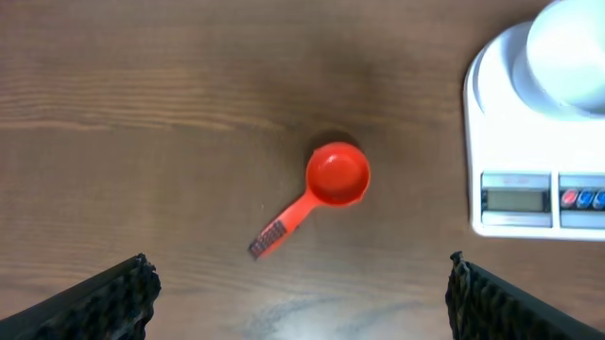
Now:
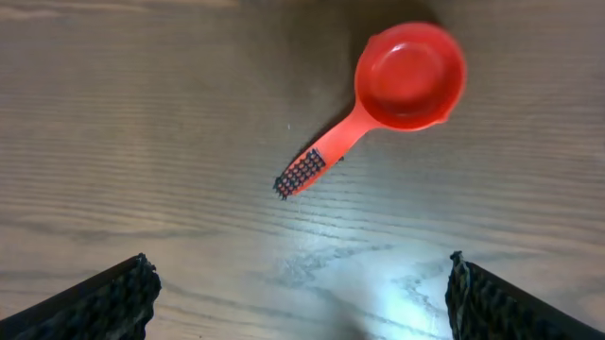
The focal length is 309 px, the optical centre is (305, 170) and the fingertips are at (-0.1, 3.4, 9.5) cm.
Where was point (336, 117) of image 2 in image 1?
[294, 199]
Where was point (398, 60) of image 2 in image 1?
[333, 165]
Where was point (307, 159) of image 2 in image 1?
[274, 227]
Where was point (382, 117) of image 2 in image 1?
[323, 198]
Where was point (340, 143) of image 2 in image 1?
[296, 215]
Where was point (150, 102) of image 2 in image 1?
[162, 188]
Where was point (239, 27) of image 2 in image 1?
[233, 143]
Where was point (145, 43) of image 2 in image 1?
[167, 149]
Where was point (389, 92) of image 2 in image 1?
[328, 183]
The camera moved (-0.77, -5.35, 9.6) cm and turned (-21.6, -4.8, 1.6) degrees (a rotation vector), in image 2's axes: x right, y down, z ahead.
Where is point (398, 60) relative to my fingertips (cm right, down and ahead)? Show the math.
In image 1: (333, 165)
Lens distortion: small
Without the rotation = (333, 165) rotated by (21.6, 4.8, -1.6) degrees = (361, 40)
Shift in x = 361 - 398 = -37 px
Pixels from centre = 361 - 305 = 56 px
Depth = (focal length × move right - pixels from centre × move ahead) / shift = (309 × (-0.77) - 56 × 9.6) / (-37) = (-237.93 - 537.6) / (-37) = -775.53 / (-37) = 21.0 cm
Right of the camera = (x - centre x) × depth / focal length = (398 - 305) × 21.0 / 309 = 6.3 cm
Down from the camera = (y - centre y) × depth / focal length = (60 - 170) × 21.0 / 309 = -7.5 cm
Offset = (right, down, depth) - fingertips = (6.3, -7.5, 21.0) - (-0.1, 3.4, 9.5) = (6.4, -10.9, 11.5) cm
Would closing now pinch that exact spot? no
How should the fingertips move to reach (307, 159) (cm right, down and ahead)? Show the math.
In image 1: (274, 227)
Lens distortion: small
Without the rotation = (274, 227) rotated by (21.6, 4.8, -1.6) degrees = (300, 110)
Shift in y = 110 - 159 = -49 px
Pixels from centre = 110 - 170 = -60 px
Depth = (focal length × move down - pixels from centre × move ahead) / shift = (309 × (-5.35) - (-60) × 9.6) / (-49) = (-1653.15 - (-576)) / (-49) = -1077.15 / (-49) = 22.0 cm
Right of the camera = (x - centre x) × depth / focal length = (307 - 305) × 22.0 / 309 = 0.1 cm
Down from the camera = (y - centre y) × depth / focal length = (159 - 170) × 22.0 / 309 = -0.8 cm
Offset = (right, down, depth) - fingertips = (0.1, -0.8, 22.0) - (-0.1, 3.4, 9.5) = (0.2, -4.2, 12.5) cm
Would closing now pinch that exact spot? no
